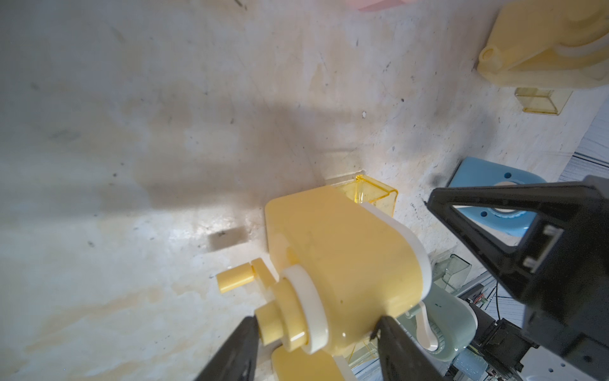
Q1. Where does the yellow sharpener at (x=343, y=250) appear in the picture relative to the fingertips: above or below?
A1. above

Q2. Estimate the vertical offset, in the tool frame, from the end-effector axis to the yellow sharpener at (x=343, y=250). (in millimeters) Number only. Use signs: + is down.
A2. -24

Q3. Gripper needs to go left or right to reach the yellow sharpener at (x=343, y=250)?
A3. right

